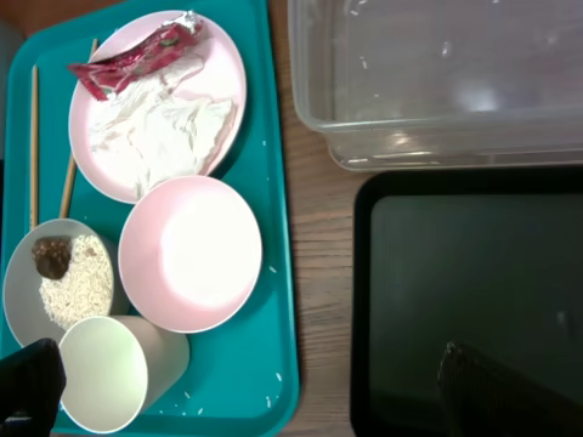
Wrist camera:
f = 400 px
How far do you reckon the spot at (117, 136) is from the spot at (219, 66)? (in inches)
4.7 inches

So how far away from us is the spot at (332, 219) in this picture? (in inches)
12.7 inches

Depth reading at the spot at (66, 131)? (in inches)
15.4 inches

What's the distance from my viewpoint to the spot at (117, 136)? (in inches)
14.3 inches

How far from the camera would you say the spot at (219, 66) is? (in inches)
13.9 inches

